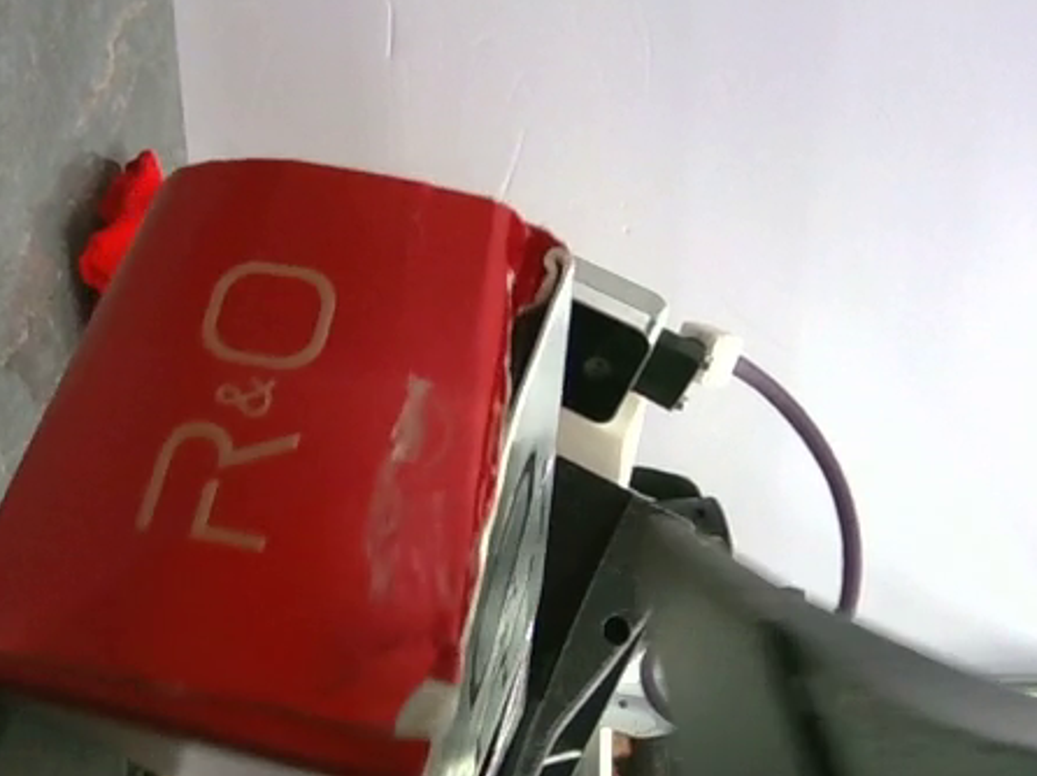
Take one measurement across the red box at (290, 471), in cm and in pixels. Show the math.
True size ~ 4.6 cm
Edges: (68, 369), (484, 560)
Size in pixels = sqrt((484 - 68)**2 + (560 - 369)**2) = 458 px
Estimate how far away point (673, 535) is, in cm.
13.1
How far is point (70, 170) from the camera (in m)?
0.46
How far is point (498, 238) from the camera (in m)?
0.10
